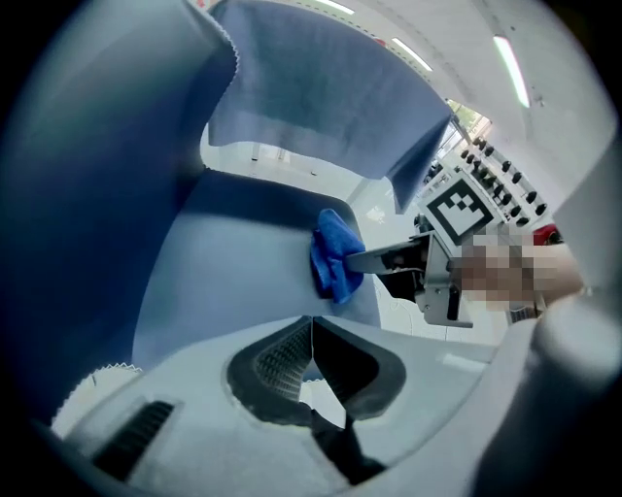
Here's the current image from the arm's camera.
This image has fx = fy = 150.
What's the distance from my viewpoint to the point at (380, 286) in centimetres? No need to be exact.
about 85 centimeters

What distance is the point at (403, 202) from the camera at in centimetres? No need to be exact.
about 47 centimeters

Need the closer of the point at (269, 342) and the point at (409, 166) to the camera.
the point at (269, 342)

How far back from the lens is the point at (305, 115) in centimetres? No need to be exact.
about 28 centimeters

